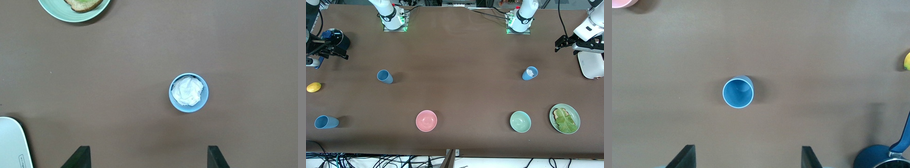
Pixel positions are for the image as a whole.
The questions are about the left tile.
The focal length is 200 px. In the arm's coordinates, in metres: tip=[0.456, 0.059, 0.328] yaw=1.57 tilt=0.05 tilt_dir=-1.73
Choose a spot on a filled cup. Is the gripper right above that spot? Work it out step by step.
Filled cup: at (188, 93)
Spot straight below the gripper: (164, 89)
Offset right in the image ≈ 0.055 m
Offset up in the image ≈ 0.000 m
Image right, in the arm's axes = (cos(yaw), sin(yaw)) = (cos(1.57), sin(1.57)) = (0.001, 1.000)
Image up, in the arm's axes = (-sin(yaw), cos(yaw)) = (-1.000, 0.001)
Move = offset right × image right + offset up × image up = 0.055 × (0.001, 1.000) + 0.000 × (-1.000, 0.001) = (0.000, 0.055) m
New position = tip + move = (0.456, 0.059) + (0.000, 0.055) = (0.456, 0.114) m
Length of the move = √(0.000² + 0.055²) = 0.055 m
Lined up (within 0.02 m)? 0.055 ≥ 0.02, so no
